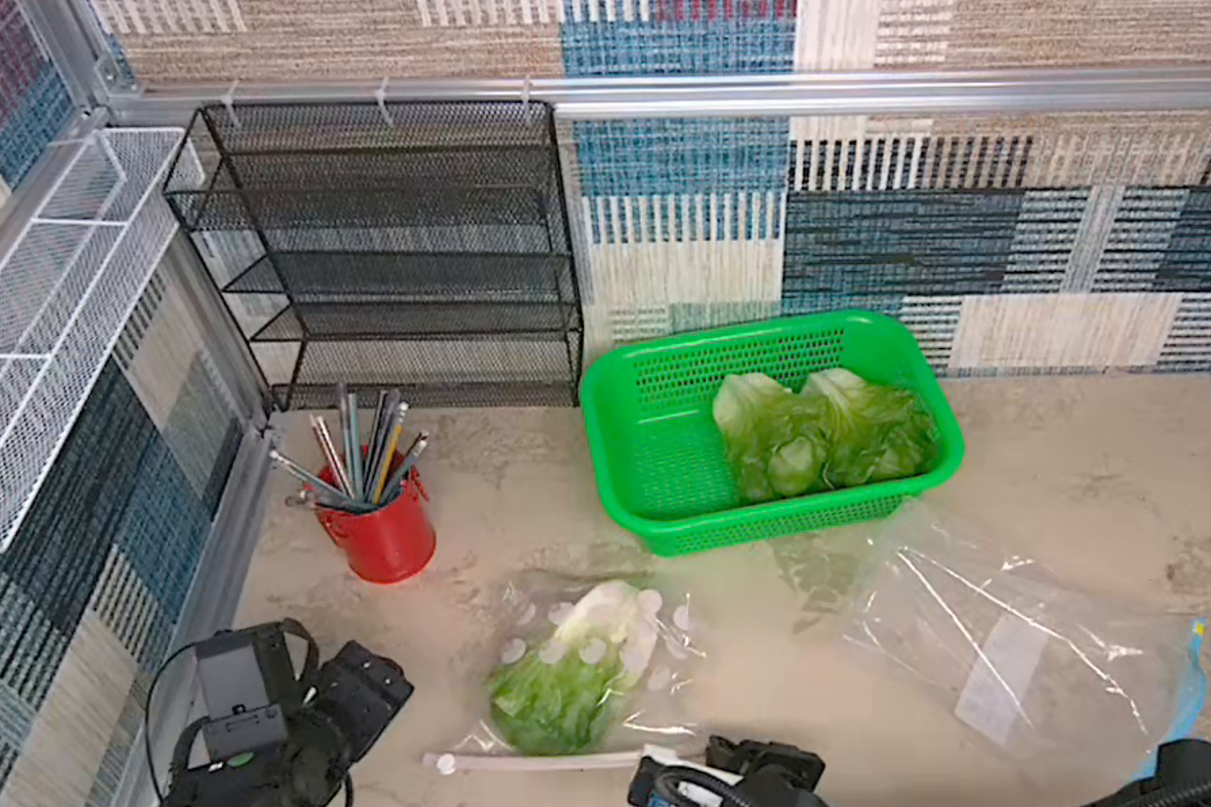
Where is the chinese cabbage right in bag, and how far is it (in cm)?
(866, 432), 104.5 cm
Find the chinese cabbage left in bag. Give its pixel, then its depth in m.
(770, 440), 1.034 m
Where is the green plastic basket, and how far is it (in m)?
(772, 429), 1.038 m
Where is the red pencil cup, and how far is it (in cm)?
(382, 542), 107.5 cm
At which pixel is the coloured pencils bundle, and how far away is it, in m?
(346, 469), 1.020 m
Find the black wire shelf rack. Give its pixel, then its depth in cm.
(373, 253), 111.1 cm
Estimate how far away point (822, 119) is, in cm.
100.6
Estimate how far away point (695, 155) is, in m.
1.035
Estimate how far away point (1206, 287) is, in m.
1.171
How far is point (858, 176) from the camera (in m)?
1.056
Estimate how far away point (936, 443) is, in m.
1.064
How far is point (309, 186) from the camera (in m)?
1.041
